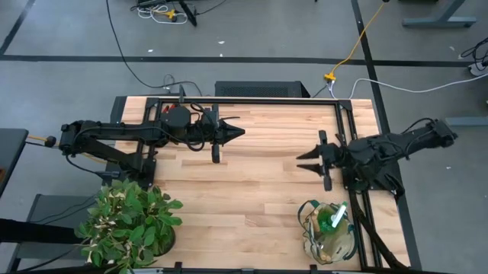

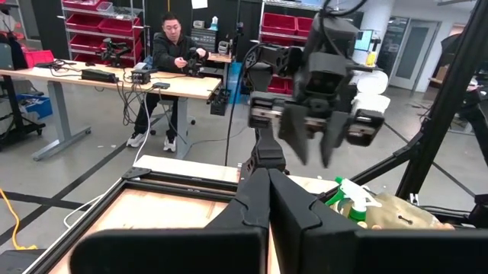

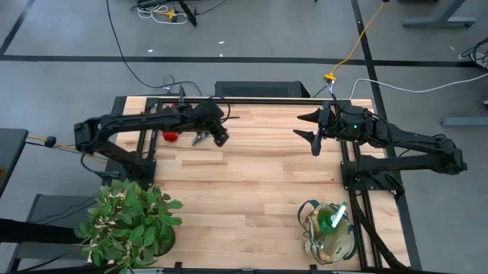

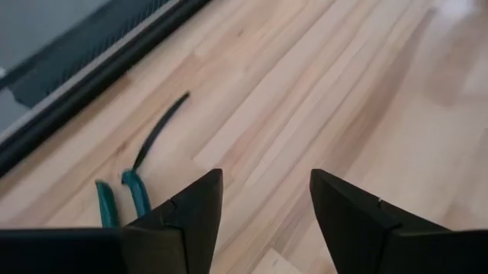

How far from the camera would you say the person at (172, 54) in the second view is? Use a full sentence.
Measured from the camera, the person at (172, 54) in the second view is 233 cm away.
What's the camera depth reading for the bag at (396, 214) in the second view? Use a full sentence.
The distance from the camera to the bag at (396, 214) in the second view is 51 cm.
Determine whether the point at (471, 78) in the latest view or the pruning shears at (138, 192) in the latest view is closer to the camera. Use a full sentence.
When the point at (471, 78) in the latest view and the pruning shears at (138, 192) in the latest view are compared by distance to the camera, the closer is the pruning shears at (138, 192) in the latest view.
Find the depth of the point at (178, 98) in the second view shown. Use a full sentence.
From where the picture was taken, the point at (178, 98) in the second view shown is about 222 cm away.
